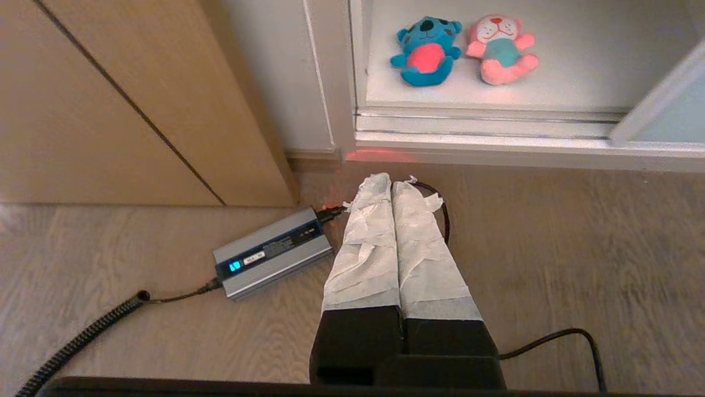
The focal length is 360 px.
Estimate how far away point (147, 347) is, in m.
0.708
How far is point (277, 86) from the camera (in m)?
0.626
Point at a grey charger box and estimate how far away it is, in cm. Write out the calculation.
Location: (287, 244)
Edges: (218, 277), (323, 230)
Apparent size = sqrt((323 - 218)**2 + (277 - 230)**2) = 115 px
Physical size ~ 22.2 cm
Distance from the camera = focal length * physical size / apparent size = 360 * 22.2 / 115 = 69.5 cm
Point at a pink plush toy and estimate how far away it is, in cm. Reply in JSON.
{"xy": [498, 43], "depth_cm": 78.4}
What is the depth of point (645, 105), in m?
0.661
